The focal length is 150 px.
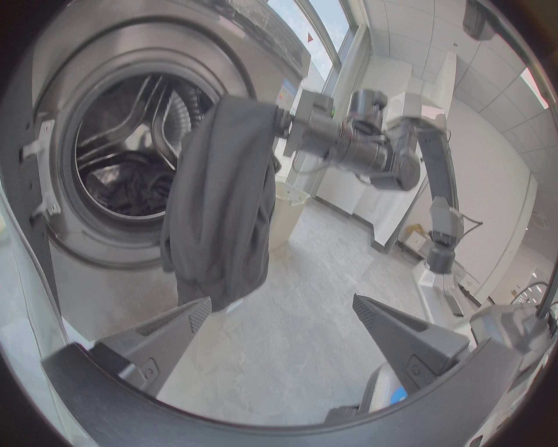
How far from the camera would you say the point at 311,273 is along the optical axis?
84.7 centimetres

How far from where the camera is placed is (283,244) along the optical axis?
100.7 centimetres

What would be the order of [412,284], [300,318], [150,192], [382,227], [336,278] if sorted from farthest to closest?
[382,227], [412,284], [336,278], [300,318], [150,192]

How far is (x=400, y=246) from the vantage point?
2.019 m

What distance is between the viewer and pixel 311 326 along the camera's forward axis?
53.7 centimetres

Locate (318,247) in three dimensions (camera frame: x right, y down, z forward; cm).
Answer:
(31.4, 19.1, 115.0)

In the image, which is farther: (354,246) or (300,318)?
(354,246)

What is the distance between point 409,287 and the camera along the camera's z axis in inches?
41.95

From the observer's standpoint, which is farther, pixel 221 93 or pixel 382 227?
pixel 382 227

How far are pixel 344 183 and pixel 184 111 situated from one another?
7.567 ft

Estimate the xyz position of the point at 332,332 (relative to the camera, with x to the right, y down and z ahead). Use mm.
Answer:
(231, 465, 534)

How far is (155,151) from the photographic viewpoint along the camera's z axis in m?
0.367

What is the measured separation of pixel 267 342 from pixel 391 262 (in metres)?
1.639

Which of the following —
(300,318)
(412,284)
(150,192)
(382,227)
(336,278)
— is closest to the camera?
(150,192)

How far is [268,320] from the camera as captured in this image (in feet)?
1.661

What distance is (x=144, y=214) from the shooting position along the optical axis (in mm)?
278

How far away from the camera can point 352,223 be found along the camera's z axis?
2179 mm

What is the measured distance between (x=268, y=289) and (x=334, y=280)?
44.6 centimetres

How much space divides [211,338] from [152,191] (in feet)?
1.495

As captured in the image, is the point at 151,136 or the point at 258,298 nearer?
the point at 151,136

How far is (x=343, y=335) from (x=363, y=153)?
703 mm

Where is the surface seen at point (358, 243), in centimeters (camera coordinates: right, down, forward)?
(87.6, 22.8, 154.0)

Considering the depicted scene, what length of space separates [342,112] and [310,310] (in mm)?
2269
